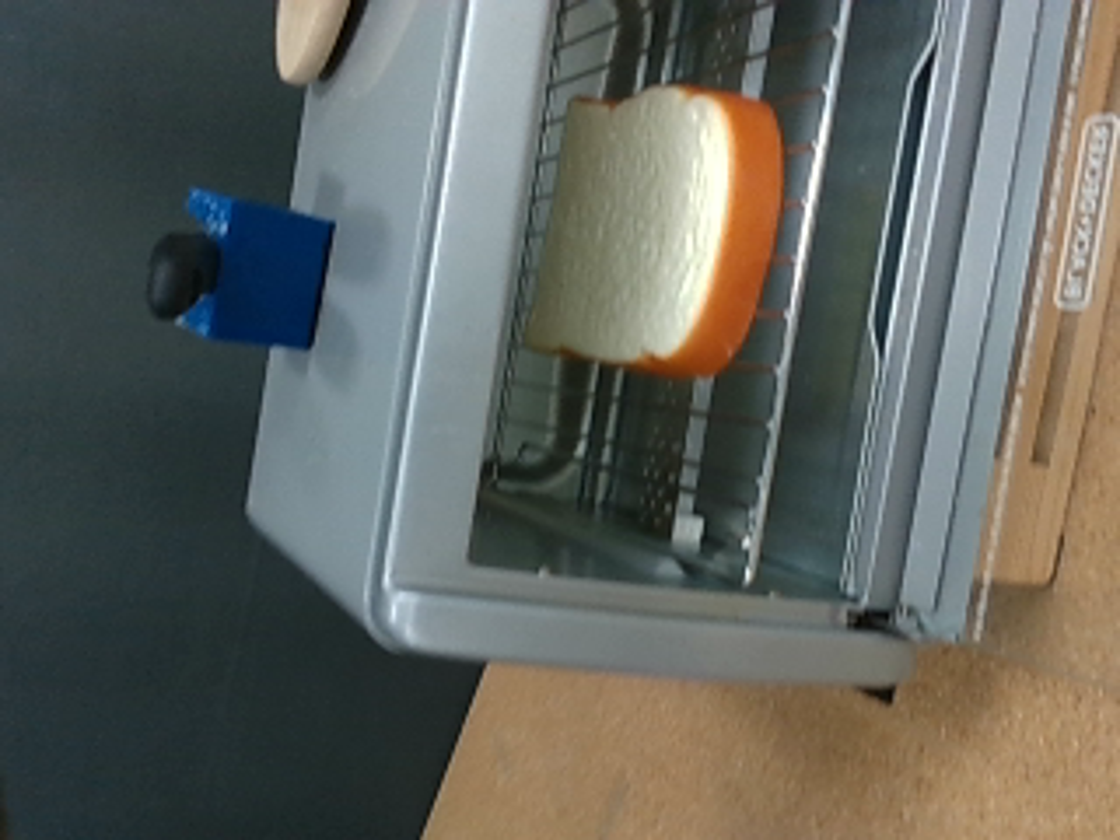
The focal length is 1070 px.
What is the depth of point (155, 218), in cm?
60.4
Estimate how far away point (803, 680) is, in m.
0.343
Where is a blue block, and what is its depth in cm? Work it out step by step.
Position in the image: (264, 302)
Edge pixels: (238, 342), (261, 204)
Apparent span = sqrt((261 - 238)^2 + (342 - 204)^2) = 140 px
Real span ≈ 5.0 cm
Depth = focal length * real span / apparent span = 1070 * 5.0 / 140 = 38.2 cm
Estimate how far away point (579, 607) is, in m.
0.322
